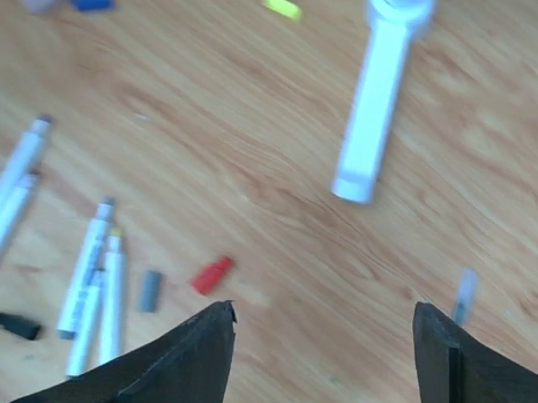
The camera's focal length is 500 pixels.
Along the image's horizontal, which way should someone push the black cap at <24, 328> to move it toward the red cap at <211, 274>, left or right? -> right
In a per-half count of items, which half's total, right or left, does the black cap at <24, 328> not add to? -> right
